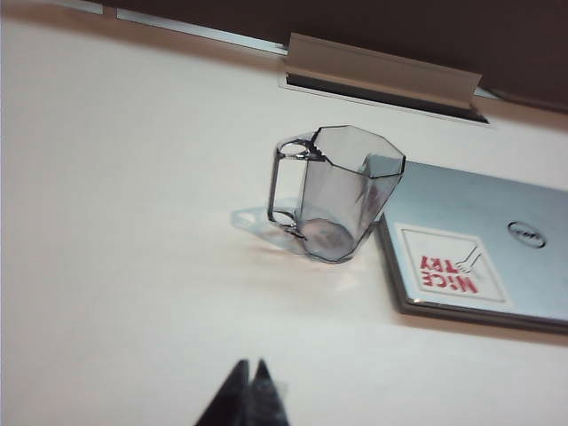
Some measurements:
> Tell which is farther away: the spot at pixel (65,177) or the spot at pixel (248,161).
spot at pixel (248,161)
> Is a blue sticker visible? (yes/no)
no
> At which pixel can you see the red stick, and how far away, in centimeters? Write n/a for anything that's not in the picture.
n/a
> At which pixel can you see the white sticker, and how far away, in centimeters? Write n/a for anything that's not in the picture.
(452,269), 36.5 centimeters
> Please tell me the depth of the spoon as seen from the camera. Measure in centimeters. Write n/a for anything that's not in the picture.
n/a
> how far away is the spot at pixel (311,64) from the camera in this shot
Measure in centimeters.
73.8
